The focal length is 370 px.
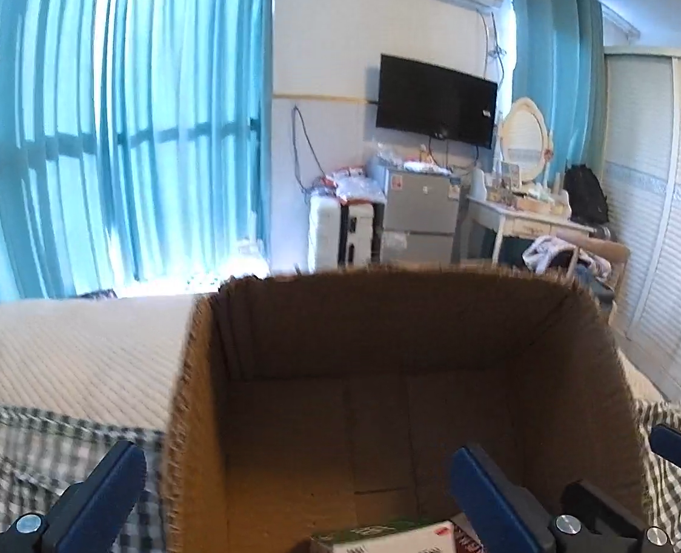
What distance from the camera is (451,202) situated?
5.875 feet

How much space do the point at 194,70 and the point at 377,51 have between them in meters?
0.97

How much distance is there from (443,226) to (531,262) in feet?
1.55

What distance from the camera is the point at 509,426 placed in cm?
29.8

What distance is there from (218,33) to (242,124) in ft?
1.88

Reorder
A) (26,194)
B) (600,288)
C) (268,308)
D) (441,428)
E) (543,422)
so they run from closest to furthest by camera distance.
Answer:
1. (268,308)
2. (543,422)
3. (441,428)
4. (26,194)
5. (600,288)

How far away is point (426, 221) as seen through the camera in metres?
1.79

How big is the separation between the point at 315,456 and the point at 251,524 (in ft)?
0.25

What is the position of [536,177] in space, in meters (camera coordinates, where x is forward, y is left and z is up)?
(2.081, -1.238, 0.663)

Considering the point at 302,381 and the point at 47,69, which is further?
the point at 47,69

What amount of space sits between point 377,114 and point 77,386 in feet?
6.20

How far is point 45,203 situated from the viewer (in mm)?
1116

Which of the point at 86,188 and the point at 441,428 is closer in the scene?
the point at 441,428

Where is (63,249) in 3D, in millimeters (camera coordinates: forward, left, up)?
(1352, 1230, 176)

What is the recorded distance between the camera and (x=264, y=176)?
194.3cm

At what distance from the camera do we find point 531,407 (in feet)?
0.89

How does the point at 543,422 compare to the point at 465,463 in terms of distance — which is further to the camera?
the point at 543,422

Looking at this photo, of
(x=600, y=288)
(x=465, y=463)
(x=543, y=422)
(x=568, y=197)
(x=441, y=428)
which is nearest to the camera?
(x=465, y=463)

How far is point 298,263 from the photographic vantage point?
7.050 feet

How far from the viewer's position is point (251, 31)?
167.8cm

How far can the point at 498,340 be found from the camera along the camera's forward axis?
0.912 ft

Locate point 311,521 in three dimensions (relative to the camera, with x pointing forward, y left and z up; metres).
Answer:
(0.239, 0.019, -0.184)

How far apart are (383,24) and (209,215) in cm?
147.3
